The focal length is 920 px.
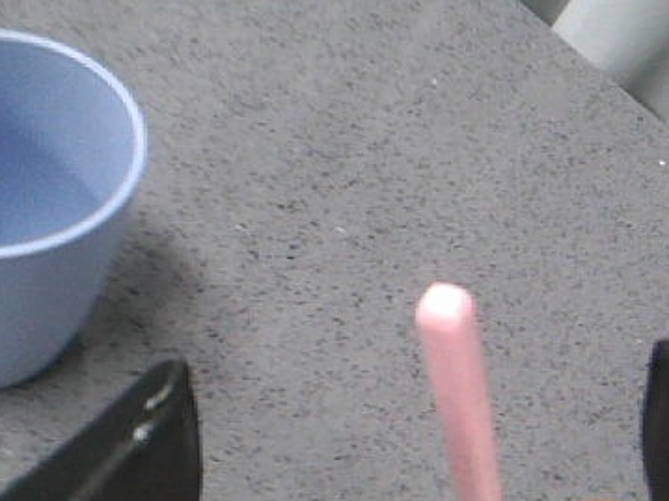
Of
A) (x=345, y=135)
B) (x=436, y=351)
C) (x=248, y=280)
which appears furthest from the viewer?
(x=345, y=135)

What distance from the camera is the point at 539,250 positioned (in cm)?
42.5

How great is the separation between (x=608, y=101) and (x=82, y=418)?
325 mm

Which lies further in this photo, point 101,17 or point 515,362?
point 101,17

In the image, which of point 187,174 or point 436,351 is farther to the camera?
point 187,174

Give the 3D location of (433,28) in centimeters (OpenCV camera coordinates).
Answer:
(5.4, -12.1, 49.1)

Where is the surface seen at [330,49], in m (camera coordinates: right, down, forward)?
(-0.002, -0.102, 0.459)

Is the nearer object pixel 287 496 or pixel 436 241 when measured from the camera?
pixel 287 496

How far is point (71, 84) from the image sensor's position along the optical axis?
0.917ft

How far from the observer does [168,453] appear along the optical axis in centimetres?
10.1

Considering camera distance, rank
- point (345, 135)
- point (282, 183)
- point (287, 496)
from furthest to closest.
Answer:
point (345, 135), point (282, 183), point (287, 496)

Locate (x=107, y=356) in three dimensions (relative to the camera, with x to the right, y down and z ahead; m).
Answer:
(-0.080, 0.037, 0.338)

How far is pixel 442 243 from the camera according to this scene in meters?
0.41

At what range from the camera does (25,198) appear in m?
0.32

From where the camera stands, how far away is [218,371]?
34.7 centimetres

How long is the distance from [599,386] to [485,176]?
0.374ft

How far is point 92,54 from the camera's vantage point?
41.3 centimetres

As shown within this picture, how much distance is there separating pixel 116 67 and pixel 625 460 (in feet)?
0.90

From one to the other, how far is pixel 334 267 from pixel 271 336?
1.72 inches

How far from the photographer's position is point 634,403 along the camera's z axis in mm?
391

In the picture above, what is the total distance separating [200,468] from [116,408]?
1.6 centimetres

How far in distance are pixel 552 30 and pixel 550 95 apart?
5.6 cm

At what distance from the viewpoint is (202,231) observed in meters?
0.38
